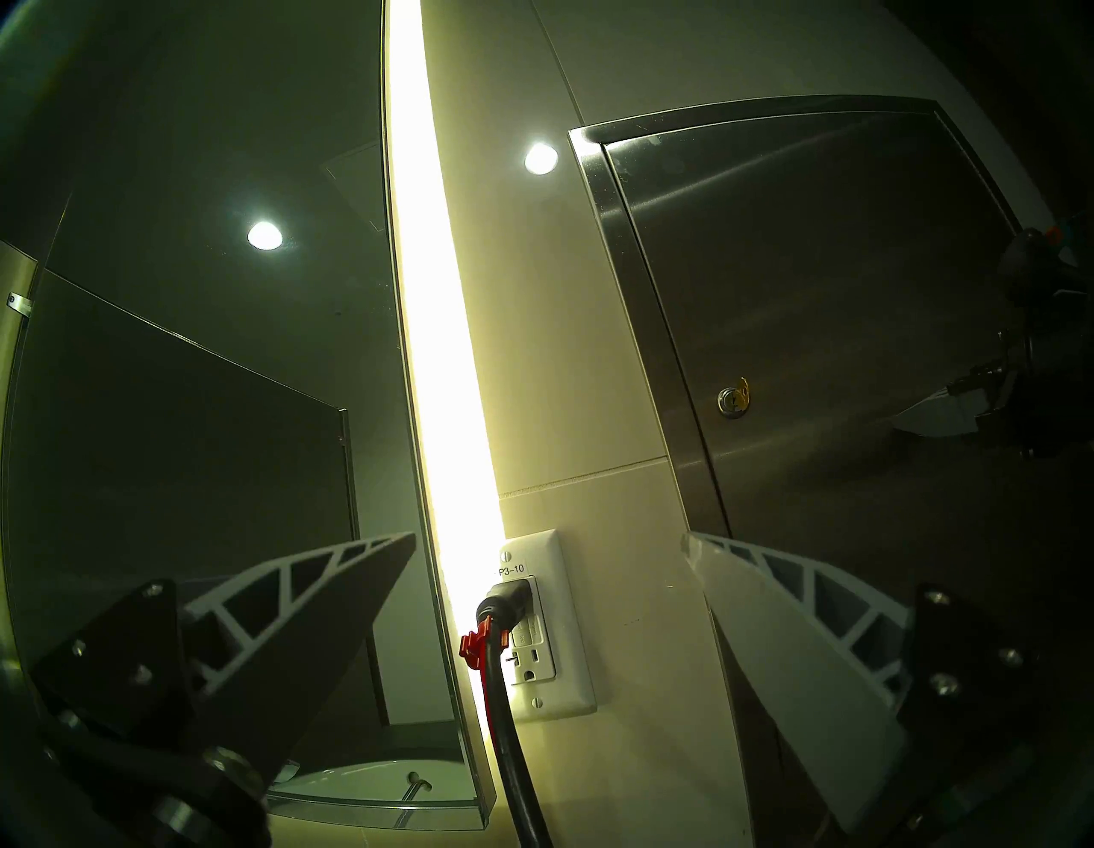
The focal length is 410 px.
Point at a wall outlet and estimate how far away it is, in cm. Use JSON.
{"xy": [545, 663], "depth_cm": 25.7}
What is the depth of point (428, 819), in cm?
18.9
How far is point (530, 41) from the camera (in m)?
0.394
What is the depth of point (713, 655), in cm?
25.4
